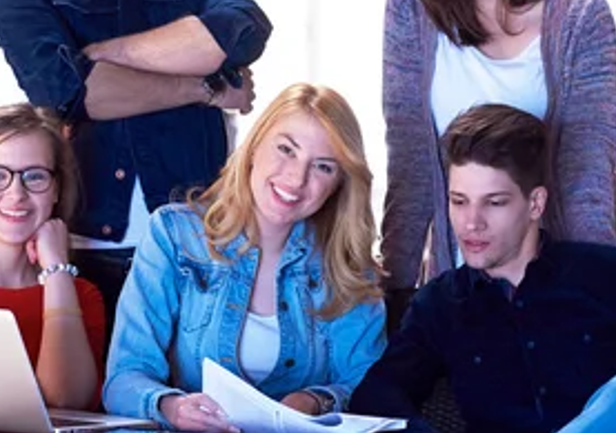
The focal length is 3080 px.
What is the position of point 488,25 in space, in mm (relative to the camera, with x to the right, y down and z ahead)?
(299, -317, 5104)

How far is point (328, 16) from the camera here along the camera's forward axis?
899 inches

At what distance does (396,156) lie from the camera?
5.17 m

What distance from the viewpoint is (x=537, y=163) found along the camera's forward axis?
4846mm

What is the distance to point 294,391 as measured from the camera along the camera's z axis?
4948 mm

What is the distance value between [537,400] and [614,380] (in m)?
0.34

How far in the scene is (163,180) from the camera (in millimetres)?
5513

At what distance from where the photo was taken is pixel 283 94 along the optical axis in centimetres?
500

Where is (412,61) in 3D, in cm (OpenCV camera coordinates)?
(17, -26, 513)

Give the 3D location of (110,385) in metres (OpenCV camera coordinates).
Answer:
(-0.31, 0.27, 4.86)

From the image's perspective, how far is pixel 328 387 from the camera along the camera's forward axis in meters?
4.95

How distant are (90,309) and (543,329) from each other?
83 centimetres

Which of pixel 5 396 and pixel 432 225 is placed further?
pixel 432 225

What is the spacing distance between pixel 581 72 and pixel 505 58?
0.48 ft

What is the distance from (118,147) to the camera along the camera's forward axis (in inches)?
216

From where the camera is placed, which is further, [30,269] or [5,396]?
[30,269]

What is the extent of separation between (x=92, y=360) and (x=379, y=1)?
18.1m

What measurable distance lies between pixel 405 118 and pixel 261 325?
1.41ft

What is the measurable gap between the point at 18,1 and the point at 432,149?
87 cm

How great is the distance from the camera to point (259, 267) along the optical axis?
5025 mm
